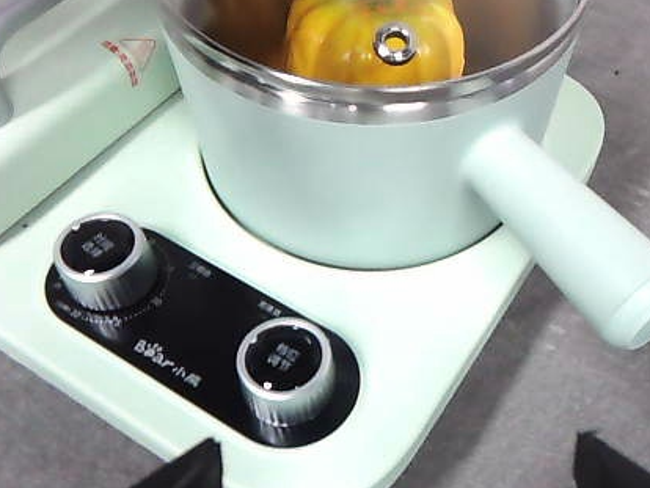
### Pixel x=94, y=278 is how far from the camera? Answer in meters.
0.266m.

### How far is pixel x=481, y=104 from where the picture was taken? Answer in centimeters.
That's 22.8cm.

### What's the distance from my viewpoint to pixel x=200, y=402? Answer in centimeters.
Roughly 25.5cm.

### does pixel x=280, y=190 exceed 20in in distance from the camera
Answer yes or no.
No.

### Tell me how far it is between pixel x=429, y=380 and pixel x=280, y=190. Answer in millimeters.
~90mm

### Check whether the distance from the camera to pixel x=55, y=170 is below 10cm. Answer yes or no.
No.

